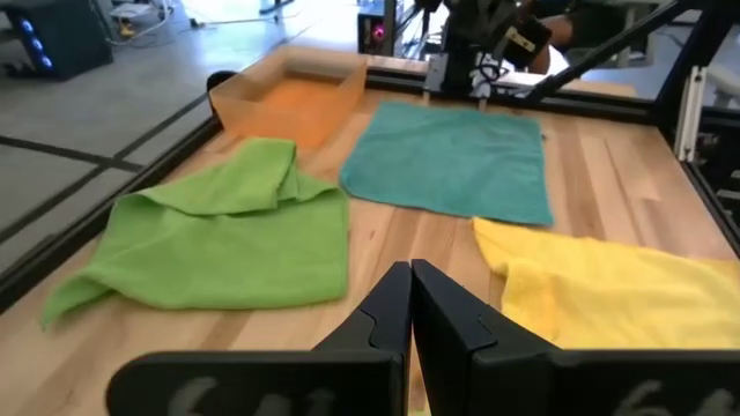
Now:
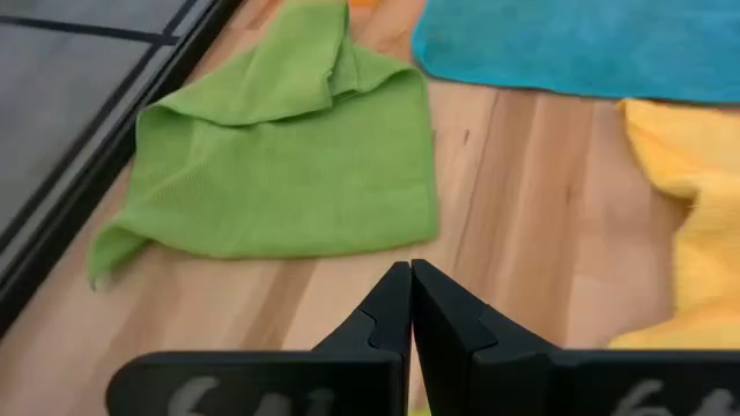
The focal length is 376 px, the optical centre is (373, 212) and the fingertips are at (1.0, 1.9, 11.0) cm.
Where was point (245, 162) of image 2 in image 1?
[203, 239]
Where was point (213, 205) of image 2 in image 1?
[172, 267]
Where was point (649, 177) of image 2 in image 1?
[488, 263]
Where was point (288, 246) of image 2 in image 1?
[231, 300]
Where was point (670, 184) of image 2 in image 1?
[498, 266]
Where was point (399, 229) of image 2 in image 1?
[319, 291]
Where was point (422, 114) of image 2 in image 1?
[343, 218]
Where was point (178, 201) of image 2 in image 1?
[143, 262]
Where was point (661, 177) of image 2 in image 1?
[495, 263]
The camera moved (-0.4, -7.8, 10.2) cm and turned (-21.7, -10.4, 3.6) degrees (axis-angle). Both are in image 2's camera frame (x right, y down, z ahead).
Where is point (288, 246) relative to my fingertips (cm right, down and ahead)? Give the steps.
Same point in image 1: (231, 300)
Lens distortion: small
Without the rotation = (231, 300) rotated by (21.7, 10.4, -3.6) degrees = (308, 161)
Shift in y = 161 − 246 = -85 px
Pixels from centre = 161 − 212 = -51 px
Depth = (focal length × move down − pixels from centre × move ahead) / shift = (376 × (-7.8) − (-51) × 10.2) / (-85) = (-2932.8 − (-520.2)) / (-85) = -2412.6 / (-85) = 28.4 cm
Right of the camera = (x − centre x) × depth / focal length = (288 − 373) × 28.4 / 376 = -6.4 cm
Down from the camera = (y − centre y) × depth / focal length = (246 − 212) × 28.4 / 376 = 2.6 cm
Offset = (right, down, depth) − fingertips = (-6.4, 2.6, 28.4) − (1.0, 1.9, 11.0) = (-7.4, 0.7, 17.4) cm
Between the fingers? no
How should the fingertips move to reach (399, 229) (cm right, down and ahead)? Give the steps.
Same point in image 1: (319, 291)
Lens distortion: small
Without the rotation = (319, 291) rotated by (21.7, 10.4, -3.6) degrees = (389, 147)
Shift in y = 147 − 229 = -82 px
Pixels from centre = 147 − 212 = -65 px
Depth = (focal length × move down − pixels from centre × move ahead) / shift = (376 × (-7.8) − (-65) × 10.2) / (-82) = (-2932.8 − (-663)) / (-82) = -2269.8 / (-82) = 27.7 cm
Right of the camera = (x − centre x) × depth / focal length = (399 − 373) × 27.7 / 376 = 1.9 cm
Down from the camera = (y − centre y) × depth / focal length = (229 − 212) × 27.7 / 376 = 1.3 cm
Offset = (right, down, depth) − fingertips = (1.9, 1.3, 27.7) − (1.0, 1.9, 11.0) = (0.9, -0.6, 16.7) cm
Between the fingers? no
